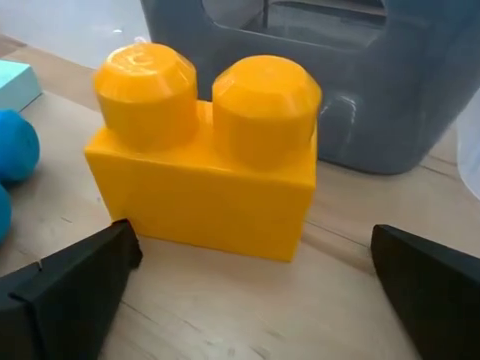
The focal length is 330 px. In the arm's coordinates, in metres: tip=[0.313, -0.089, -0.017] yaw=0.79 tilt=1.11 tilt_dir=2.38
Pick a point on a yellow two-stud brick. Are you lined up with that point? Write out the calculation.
Yellow two-stud brick: pixel (202, 164)
Spot straight below the gripper: (254, 236)
Error right in the image ≈ -0.015 m
Error up in the image ≈ -0.001 m
Image right, in the arm's axes = (cos(yaw), sin(yaw)) = (cos(0.79), sin(0.79)) = (0.704, 0.710)
Image up, in the arm's axes = (-sin(yaw), cos(yaw)) = (-0.710, 0.704)
Move = error right * image right + error up * image up = -0.015 * (0.704, 0.710) + (-0.001) * (-0.710, 0.704) = (-0.010, -0.011) m
Target = tip + move = (0.313, -0.089) + (-0.010, -0.011) = (0.303, -0.100) m
Length of the move = sqrt((-0.010)^2 + (-0.011)^2) = 0.015 m
Lined up (within 0.02 m)? 0.015 < 0.02, so yes
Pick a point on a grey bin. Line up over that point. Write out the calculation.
Grey bin: pixel (373, 69)
Spot straight below the gripper: (254, 236)
Error right in the image ≈ 0.038 m
Error up in the image ≈ 0.035 m
Image right, in the arm's axes = (cos(yaw), sin(yaw)) = (cos(0.79), sin(0.79)) = (0.704, 0.710)
Image up, in the arm's axes = (-sin(yaw), cos(yaw)) = (-0.710, 0.704)
Move = error right * image right + error up * image up = 0.038 * (0.704, 0.710) + 0.035 * (-0.710, 0.704) = (0.002, 0.052) m
Target = tip + move = (0.313, -0.089) + (0.002, 0.052) = (0.315, -0.037) m
Length of the move = sqrt(0.002^2 + 0.052^2) = 0.052 m
Lined up already (within 0.02 m)? 0.052 >= 0.02, so no
